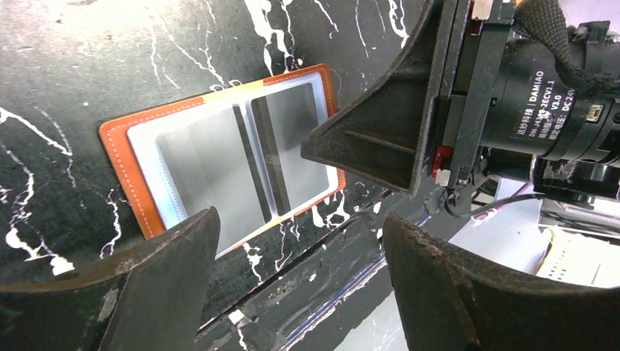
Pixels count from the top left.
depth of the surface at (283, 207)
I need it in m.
Roughly 0.243 metres
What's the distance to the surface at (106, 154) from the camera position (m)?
Roughly 0.168 metres
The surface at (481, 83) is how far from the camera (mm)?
Roughly 145 millimetres
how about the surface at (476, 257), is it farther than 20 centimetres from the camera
No
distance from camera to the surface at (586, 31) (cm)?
Roughly 15.2 centimetres
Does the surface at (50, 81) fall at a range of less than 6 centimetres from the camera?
No
